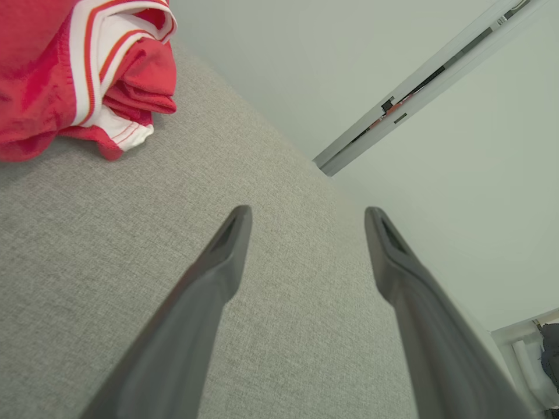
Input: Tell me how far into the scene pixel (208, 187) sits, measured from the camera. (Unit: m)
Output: Roughly 0.26 m
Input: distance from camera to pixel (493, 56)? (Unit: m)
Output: Roughly 0.56 m
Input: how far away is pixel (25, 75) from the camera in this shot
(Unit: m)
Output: Roughly 0.15 m
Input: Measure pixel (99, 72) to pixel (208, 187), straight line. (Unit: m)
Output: Roughly 0.12 m
